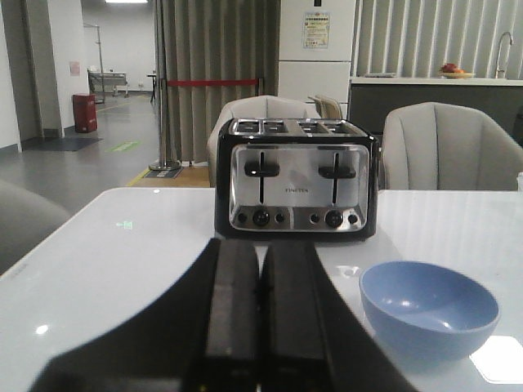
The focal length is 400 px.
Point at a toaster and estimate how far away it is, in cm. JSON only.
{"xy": [297, 177], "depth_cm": 62.4}
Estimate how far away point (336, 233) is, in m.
0.636
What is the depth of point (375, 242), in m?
0.671
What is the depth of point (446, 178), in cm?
143.8
